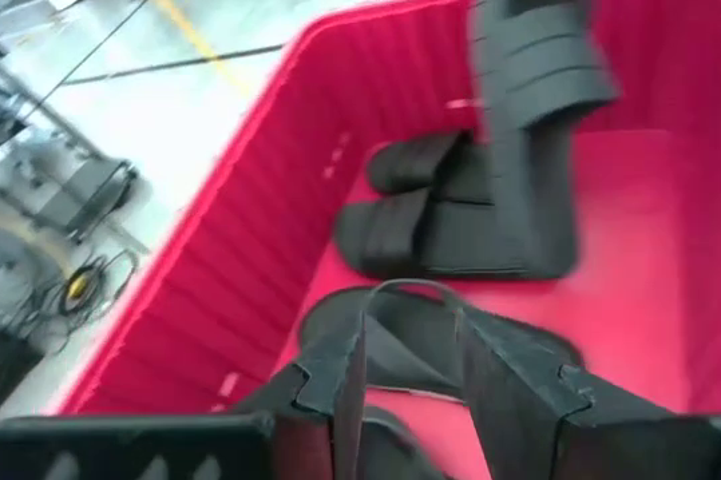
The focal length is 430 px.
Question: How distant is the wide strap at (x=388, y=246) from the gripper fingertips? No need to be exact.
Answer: approximately 36 cm

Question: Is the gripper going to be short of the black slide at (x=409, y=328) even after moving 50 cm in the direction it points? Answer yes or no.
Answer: no

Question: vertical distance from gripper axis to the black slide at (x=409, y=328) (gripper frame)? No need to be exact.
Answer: 17 cm down

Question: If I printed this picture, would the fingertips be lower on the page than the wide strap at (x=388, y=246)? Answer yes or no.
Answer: yes

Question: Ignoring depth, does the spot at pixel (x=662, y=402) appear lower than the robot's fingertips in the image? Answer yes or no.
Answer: yes

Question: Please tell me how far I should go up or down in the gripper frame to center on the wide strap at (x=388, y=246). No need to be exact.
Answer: 10 cm down

